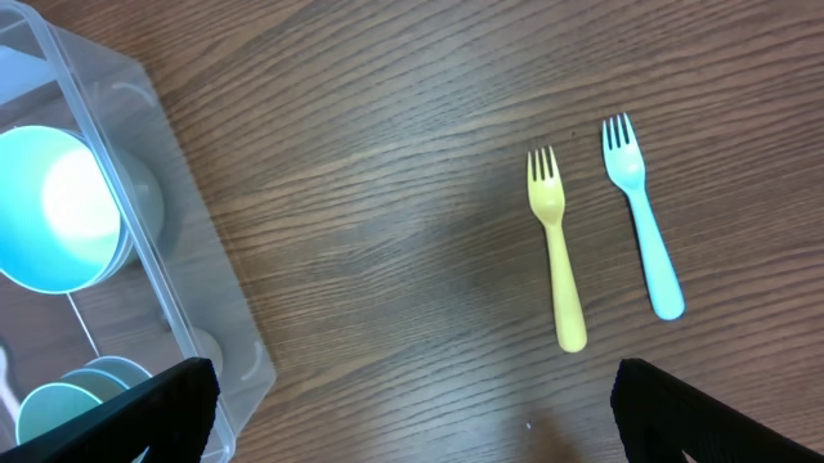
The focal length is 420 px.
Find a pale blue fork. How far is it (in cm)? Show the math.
Pixel: (622, 152)
Edges: (611, 118), (670, 319)
Apparent size = √((670 − 611)² + (319 − 118)²) = 209 px
Actual size ≈ 15.7 cm
Depth = focal length × actual size ÷ apparent size = 420 × 15.7 ÷ 209 = 31.6 cm
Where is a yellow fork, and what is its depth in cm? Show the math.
Pixel: (545, 187)
Edges: (537, 150), (577, 351)
Apparent size = √((577 − 537)² + (351 − 150)²) = 205 px
Actual size ≈ 15.8 cm
Depth = focal length × actual size ÷ apparent size = 420 × 15.8 ÷ 205 = 32.4 cm
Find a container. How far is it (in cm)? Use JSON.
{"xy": [75, 89], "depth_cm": 24.4}
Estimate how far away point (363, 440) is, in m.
0.367
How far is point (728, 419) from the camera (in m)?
0.064
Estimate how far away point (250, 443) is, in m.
0.381
